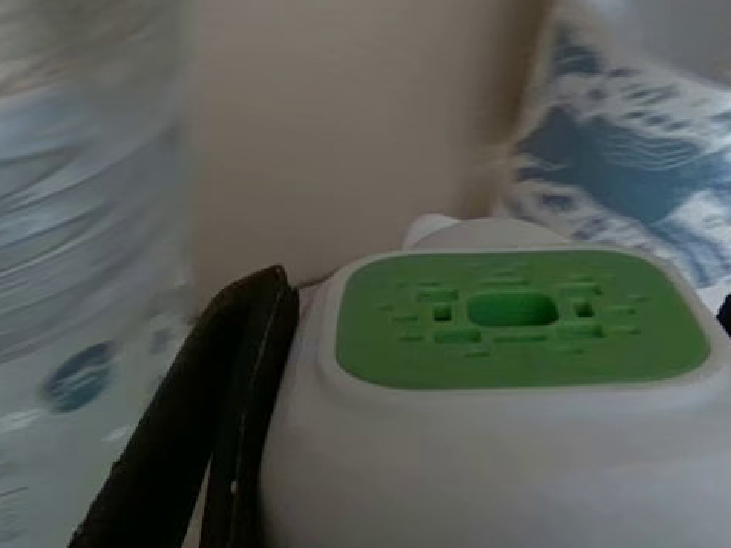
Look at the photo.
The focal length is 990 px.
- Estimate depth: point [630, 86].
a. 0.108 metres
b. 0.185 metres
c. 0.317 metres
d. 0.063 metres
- b.
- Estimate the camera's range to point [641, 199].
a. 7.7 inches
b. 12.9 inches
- a.
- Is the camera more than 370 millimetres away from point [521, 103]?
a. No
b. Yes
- a.
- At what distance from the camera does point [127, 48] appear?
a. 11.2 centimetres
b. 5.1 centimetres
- a.
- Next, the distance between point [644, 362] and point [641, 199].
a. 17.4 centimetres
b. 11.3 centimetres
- b.
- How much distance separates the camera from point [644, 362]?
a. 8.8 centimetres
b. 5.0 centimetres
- a.
